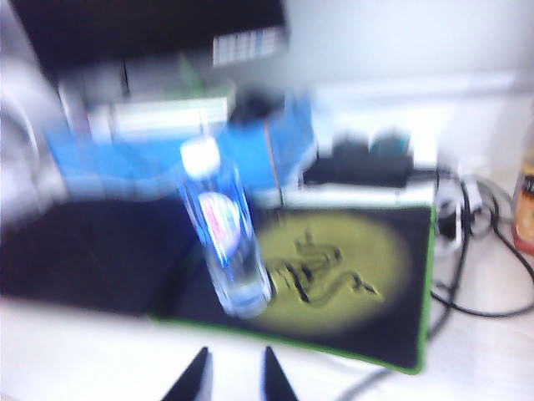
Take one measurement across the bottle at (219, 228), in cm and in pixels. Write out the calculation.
True size ≈ 5.0 cm
Edge pixels: (198, 235), (249, 219)
Apparent size = sqrt((249 - 198)^2 + (235 - 219)^2) = 53 px
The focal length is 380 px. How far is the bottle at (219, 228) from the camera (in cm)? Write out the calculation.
Depth = focal length * true size / apparent size = 380 * 5.0 / 53 = 35.8 cm
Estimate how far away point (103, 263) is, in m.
0.47
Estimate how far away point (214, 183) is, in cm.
33.2
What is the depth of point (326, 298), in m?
0.39
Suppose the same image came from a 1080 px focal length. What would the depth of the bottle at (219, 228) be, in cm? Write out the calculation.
Depth = focal length * true size / apparent size = 1080 * 5.0 / 53 = 101.9 cm
